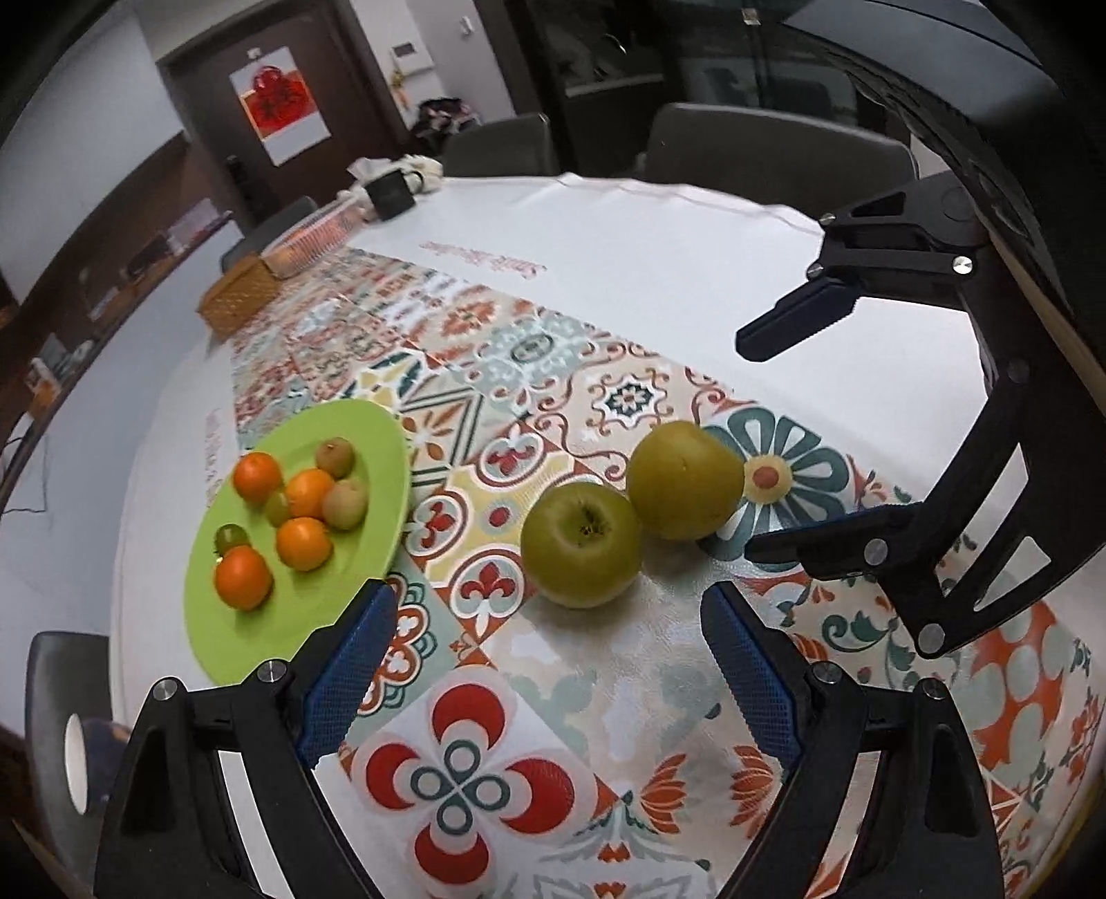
Input: If a robot mixed up left and right and fetched what it thought was the left one of the dark mug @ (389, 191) and the green apple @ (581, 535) in this image, which would it bring, the dark mug or the green apple?
Output: The green apple.
Input: From the camera's view, which side of the green apple should I push, left or right, to slide it away from the dark mug?
Output: Left.
Input: If the image is read out row by row starting from the top, is the dark mug reached after the orange @ (305, 544)?
Output: No.
